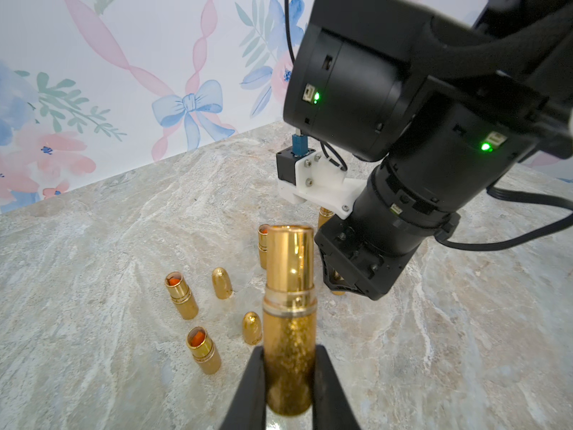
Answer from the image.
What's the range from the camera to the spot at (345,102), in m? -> Depth: 0.122 m.
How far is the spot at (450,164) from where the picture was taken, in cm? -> Somewhere near 12.6 cm.
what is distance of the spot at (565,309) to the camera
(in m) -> Somewhere near 0.268 m.
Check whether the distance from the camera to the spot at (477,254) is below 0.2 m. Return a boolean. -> False
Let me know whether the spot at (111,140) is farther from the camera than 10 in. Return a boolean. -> True
